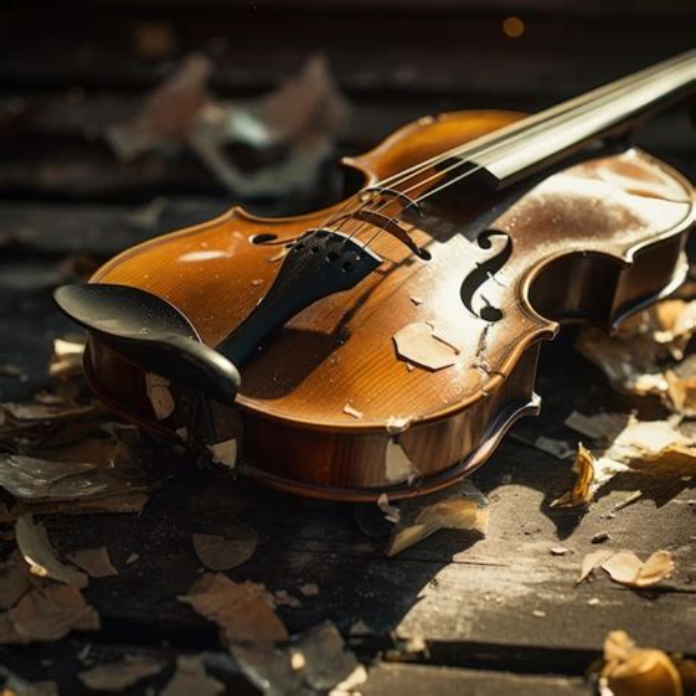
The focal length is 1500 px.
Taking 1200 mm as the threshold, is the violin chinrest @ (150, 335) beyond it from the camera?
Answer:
No
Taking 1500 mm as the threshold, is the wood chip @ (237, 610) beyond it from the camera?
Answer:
No
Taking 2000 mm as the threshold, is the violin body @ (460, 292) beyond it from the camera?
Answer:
No
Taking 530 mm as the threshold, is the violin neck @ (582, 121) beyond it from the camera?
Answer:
Yes
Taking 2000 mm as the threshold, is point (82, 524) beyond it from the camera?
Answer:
No
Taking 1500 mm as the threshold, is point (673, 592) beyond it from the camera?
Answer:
No
